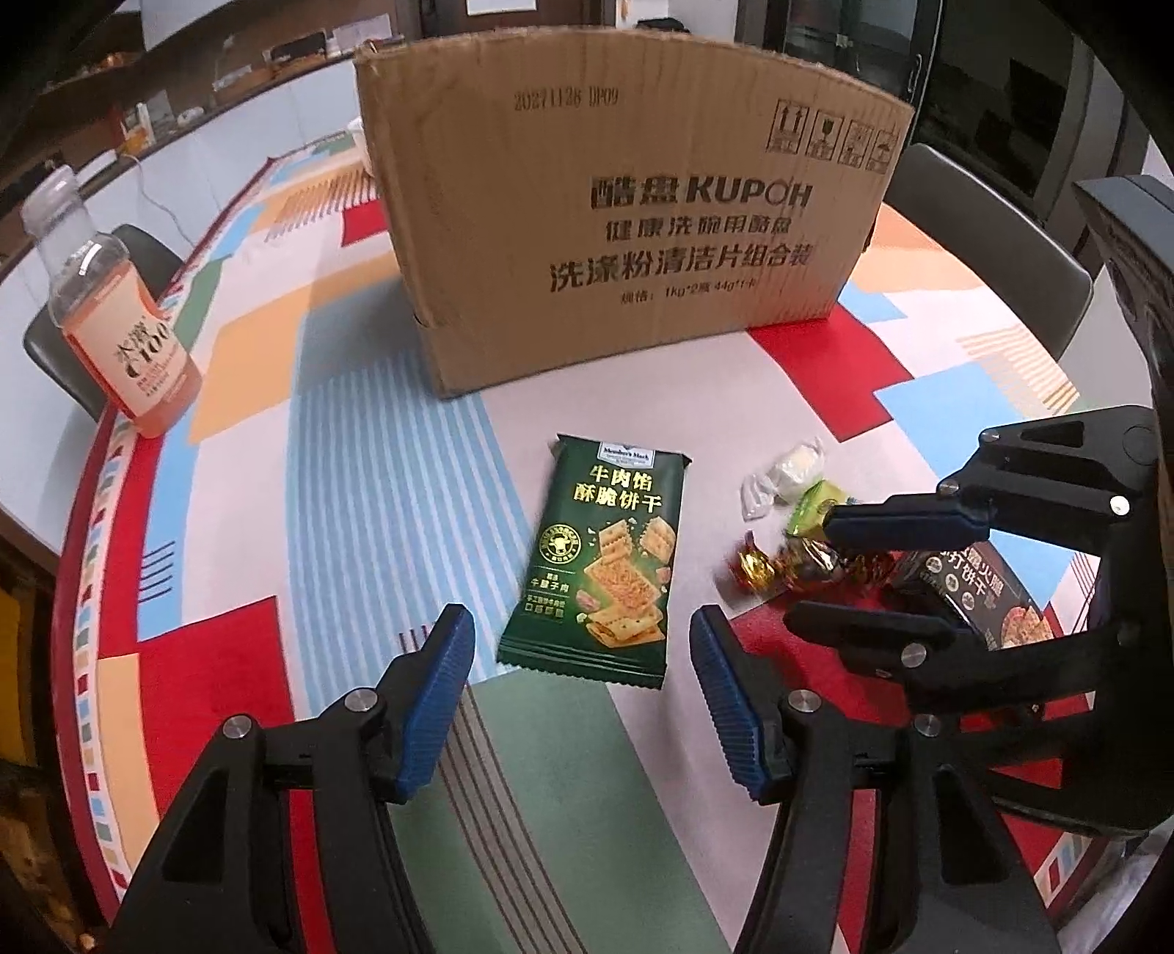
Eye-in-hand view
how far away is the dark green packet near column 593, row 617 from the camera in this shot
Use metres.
Approximately 0.138 m.

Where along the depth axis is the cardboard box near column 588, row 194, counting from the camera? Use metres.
Close to 0.128 m.

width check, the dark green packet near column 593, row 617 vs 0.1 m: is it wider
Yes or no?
No.

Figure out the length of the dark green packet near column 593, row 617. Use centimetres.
close to 8.3 cm

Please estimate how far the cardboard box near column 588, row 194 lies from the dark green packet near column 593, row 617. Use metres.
I get 0.141 m.

